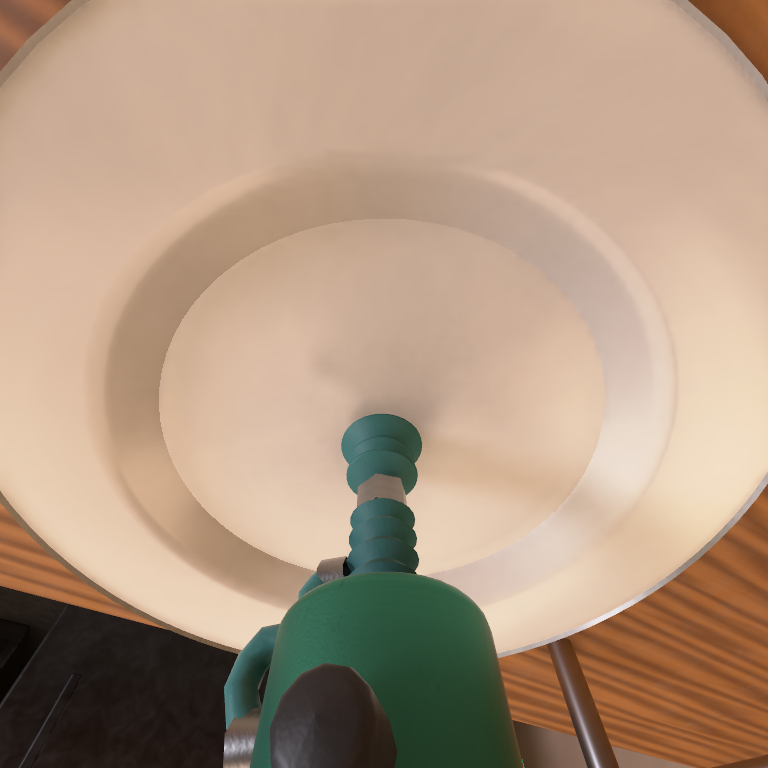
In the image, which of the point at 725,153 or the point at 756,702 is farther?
the point at 756,702

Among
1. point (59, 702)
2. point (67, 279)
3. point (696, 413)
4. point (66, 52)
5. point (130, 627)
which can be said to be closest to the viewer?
point (66, 52)

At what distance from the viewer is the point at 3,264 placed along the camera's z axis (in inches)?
3.25

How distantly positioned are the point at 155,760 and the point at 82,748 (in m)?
0.25

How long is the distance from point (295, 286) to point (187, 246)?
2.4 cm

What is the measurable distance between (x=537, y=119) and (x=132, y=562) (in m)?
0.17

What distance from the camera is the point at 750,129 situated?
71 mm

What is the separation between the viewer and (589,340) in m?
0.11

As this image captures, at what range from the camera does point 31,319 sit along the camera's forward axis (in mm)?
89

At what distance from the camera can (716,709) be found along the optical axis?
898 millimetres

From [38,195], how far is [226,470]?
0.08 meters

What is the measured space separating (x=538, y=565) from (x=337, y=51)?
0.513 feet

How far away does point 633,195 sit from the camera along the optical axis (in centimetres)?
7.8

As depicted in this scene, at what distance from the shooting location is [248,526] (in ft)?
0.47

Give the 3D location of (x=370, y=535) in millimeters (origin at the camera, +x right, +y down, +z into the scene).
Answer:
(-3, 34, 90)

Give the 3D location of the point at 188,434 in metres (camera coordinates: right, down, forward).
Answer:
(-0.059, 0.015, 0.121)

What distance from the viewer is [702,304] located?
0.296ft

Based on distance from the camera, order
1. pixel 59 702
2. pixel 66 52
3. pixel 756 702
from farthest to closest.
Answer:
pixel 59 702 → pixel 756 702 → pixel 66 52

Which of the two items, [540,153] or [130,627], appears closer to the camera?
[540,153]

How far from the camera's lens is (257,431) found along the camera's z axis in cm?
12.0

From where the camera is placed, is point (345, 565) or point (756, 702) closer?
point (345, 565)

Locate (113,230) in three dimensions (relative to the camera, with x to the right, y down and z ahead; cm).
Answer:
(-5.4, -3.1, 8.1)

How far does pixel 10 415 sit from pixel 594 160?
14.6 cm
